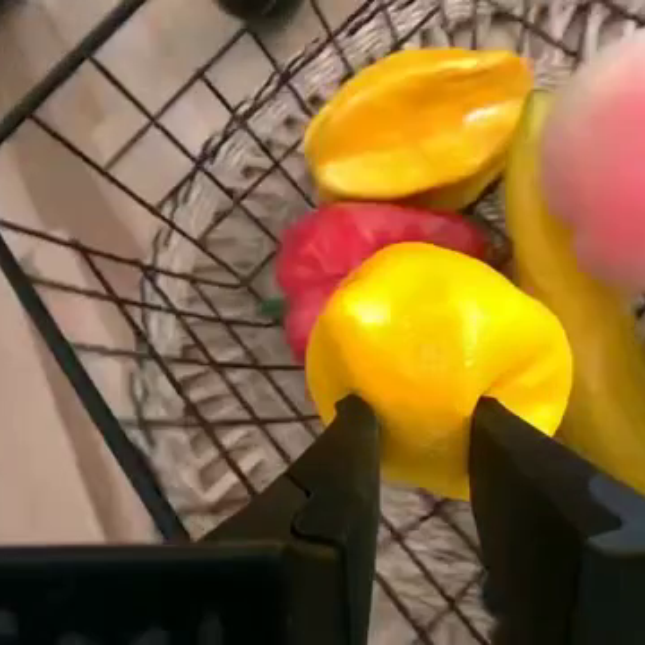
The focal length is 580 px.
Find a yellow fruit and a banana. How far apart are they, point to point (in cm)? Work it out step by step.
Yellow fruit: at (411, 131), depth ≈ 21.0 cm
Banana: at (626, 430), depth ≈ 15.9 cm
Gap in the image plane ≈ 11.3 cm
Depth gap = 21.0 - 15.9 = 5.1 cm
Distance = √(gap in the image plane² + depth gap²) = √(11.3² + 5.1²) = 12.4 cm
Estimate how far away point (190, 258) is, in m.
0.30
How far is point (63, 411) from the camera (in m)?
0.30
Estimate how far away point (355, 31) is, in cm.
30.7
